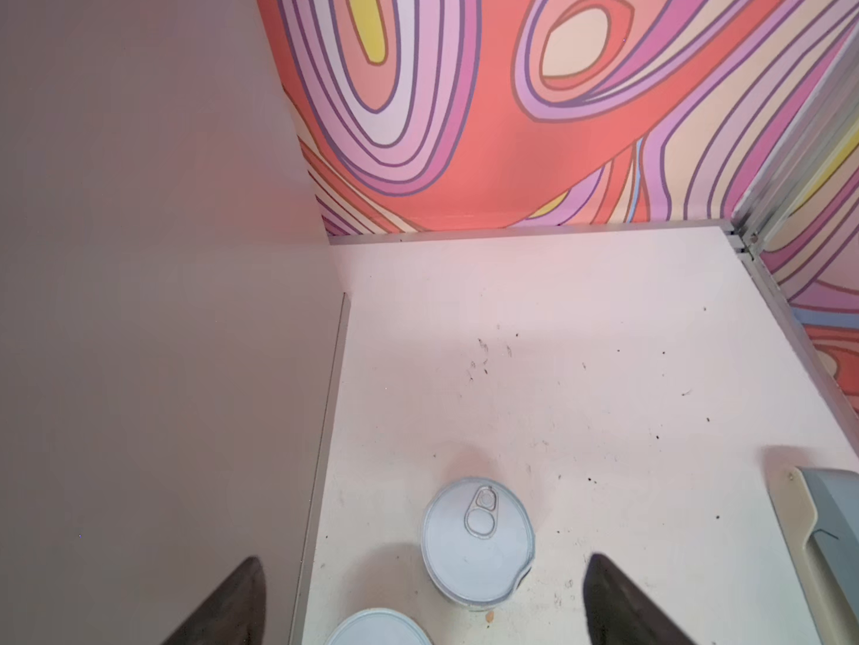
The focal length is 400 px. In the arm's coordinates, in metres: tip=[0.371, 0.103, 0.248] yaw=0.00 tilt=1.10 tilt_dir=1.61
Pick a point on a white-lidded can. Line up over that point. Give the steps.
White-lidded can: at (478, 535)
Going straight down, the gripper lands at: (440, 632)
Error right in the picture ≈ 0.028 m
Error up in the picture ≈ 0.047 m
Picture right, in the arm's axes = (cos(yaw), sin(yaw)) = (cos(0.00), sin(0.00)) = (1.000, 0.000)
Picture up, in the arm's axes = (-sin(yaw), cos(yaw)) = (0.000, 1.000)
Move = error right × picture right + error up × picture up = 0.028 × (1.000, 0.000) + 0.047 × (0.000, 1.000) = (0.028, 0.047) m
New position = tip + move = (0.371, 0.103) + (0.028, 0.047) = (0.399, 0.150) m
Length of the move = √(0.028² + 0.047²) = 0.055 m
Lined up already (within 0.02 m)? 0.055 ≥ 0.02, so no
